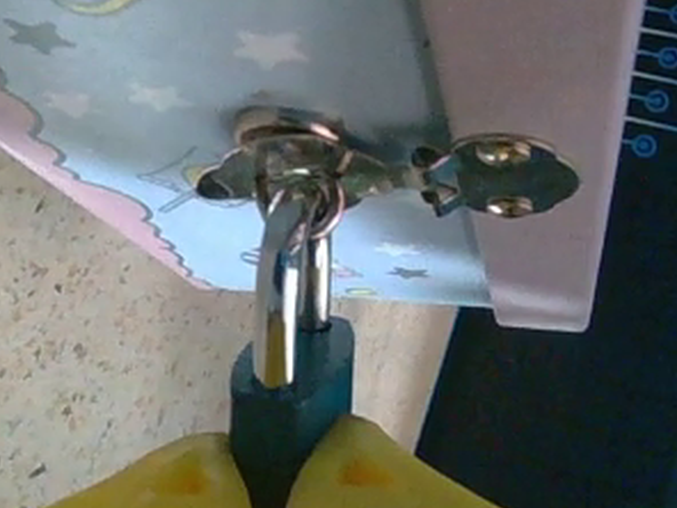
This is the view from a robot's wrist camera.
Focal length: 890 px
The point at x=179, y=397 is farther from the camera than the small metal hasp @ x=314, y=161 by 6.8 in.
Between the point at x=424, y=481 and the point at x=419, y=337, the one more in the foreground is the point at x=424, y=481.
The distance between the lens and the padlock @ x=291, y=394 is 3.4 in.
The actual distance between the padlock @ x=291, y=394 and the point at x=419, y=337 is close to 18.9 in.
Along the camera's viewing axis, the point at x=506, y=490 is 27.7 in out.
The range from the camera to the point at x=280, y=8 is 2.8 in.
